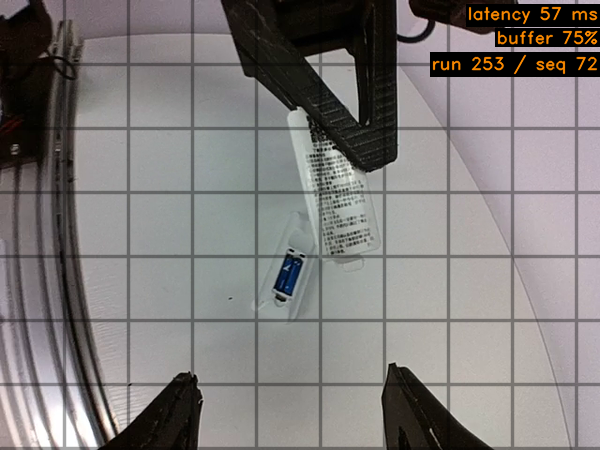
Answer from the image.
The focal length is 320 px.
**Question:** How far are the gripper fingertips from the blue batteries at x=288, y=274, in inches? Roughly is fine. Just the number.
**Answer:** 10

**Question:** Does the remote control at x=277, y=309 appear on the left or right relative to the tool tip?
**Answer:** left

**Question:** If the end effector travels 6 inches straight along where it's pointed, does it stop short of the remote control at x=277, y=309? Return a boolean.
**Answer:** True

